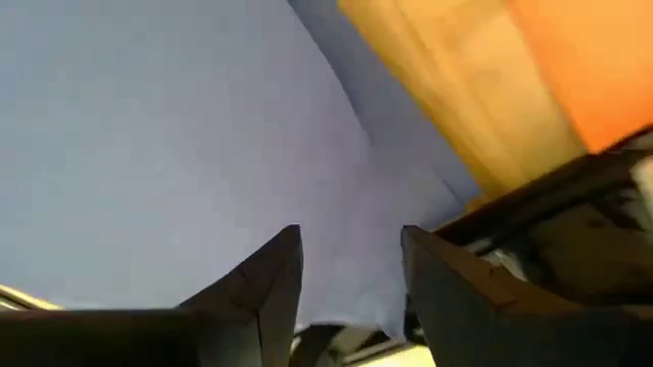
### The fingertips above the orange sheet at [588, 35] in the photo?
No

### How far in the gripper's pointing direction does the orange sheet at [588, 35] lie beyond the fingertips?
Roughly 6.5 centimetres

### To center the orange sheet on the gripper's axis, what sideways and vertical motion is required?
10.6 centimetres to the right / 6.7 centimetres up

